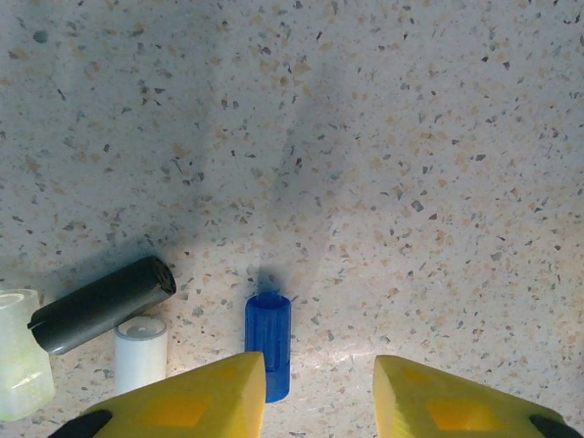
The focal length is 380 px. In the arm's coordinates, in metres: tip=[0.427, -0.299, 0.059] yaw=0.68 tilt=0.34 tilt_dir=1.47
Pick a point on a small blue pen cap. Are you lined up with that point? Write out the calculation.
Small blue pen cap: pixel (268, 309)
Where the gripper would land: (294, 316)
Gap right in the picture ≈ -0.009 m
Gap up in the picture ≈ 0.005 m
Picture right, in the arm's axes = (cos(yaw), sin(yaw)) = (cos(0.68), sin(0.68)) = (0.778, 0.629)
Picture up, in the arm's axes = (-sin(yaw), cos(yaw)) = (-0.629, 0.778)
Move = gap right × picture right + gap up × picture up = -0.009 × (0.778, 0.629) + 0.005 × (-0.629, 0.778) = (-0.010, -0.002) m
New position = tip + move = (0.427, -0.299) + (-0.010, -0.002) = (0.417, -0.301) m
Distance to move = √((-0.010)² + (-0.002)²) = 0.010 m
Lined up (within 0.02 m)? 0.010 < 0.02, so yes
